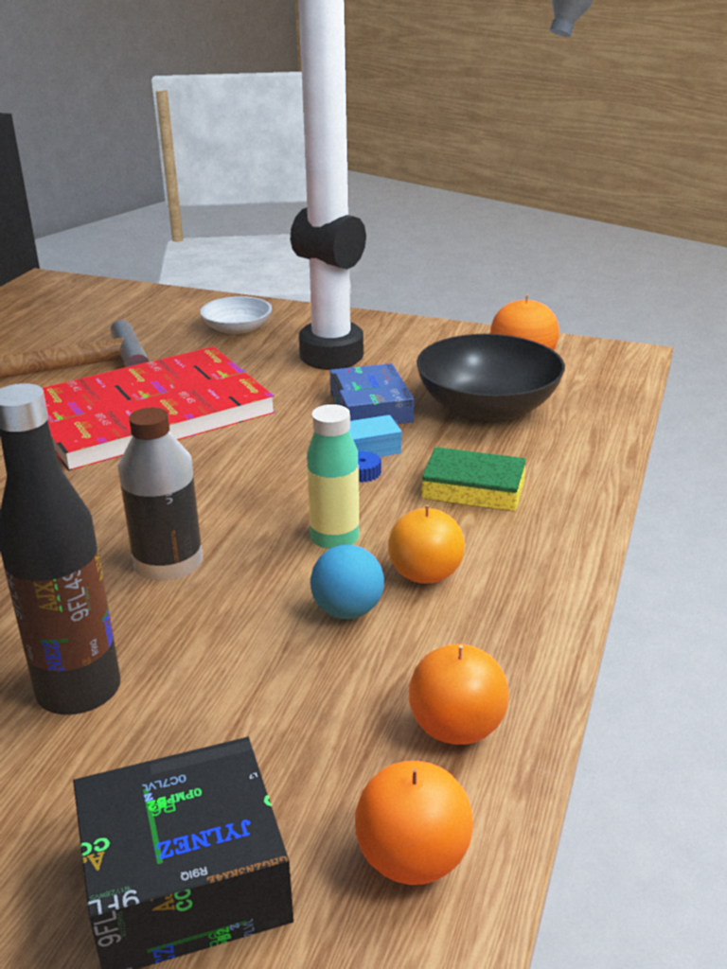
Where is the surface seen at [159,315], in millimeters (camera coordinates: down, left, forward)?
(-220, 265, 1322)

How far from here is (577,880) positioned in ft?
4.878

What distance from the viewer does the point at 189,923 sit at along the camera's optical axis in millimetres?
534

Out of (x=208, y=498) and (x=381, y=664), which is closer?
(x=381, y=664)

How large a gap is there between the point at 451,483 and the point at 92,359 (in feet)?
1.630

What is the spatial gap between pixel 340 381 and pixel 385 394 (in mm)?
57

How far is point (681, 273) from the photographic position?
11.982ft

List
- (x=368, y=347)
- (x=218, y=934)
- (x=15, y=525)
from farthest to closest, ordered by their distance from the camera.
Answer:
(x=368, y=347) > (x=15, y=525) > (x=218, y=934)

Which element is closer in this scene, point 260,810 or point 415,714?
point 260,810

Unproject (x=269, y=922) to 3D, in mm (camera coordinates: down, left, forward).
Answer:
(239, 51, 555)

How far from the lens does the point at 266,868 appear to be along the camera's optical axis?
53.2 cm

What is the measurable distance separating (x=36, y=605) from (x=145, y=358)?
1.820 ft

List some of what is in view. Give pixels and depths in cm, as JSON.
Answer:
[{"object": "bottle", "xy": [159, 499], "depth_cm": 79.2}]

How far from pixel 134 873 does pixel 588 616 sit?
404mm

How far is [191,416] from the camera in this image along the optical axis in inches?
40.76

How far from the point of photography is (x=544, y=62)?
406.0 cm

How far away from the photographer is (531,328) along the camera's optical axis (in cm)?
113.1

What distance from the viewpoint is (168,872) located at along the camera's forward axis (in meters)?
0.529
